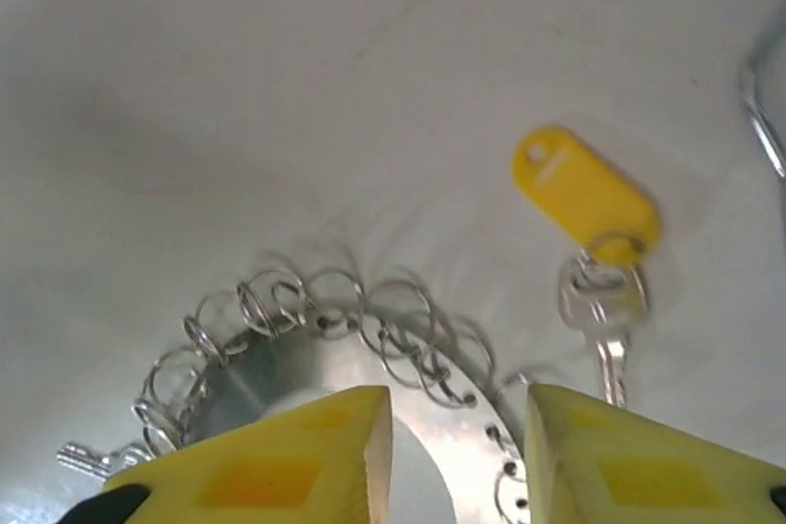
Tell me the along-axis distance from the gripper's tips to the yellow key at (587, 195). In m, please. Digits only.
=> 0.096
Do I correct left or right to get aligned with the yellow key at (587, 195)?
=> right
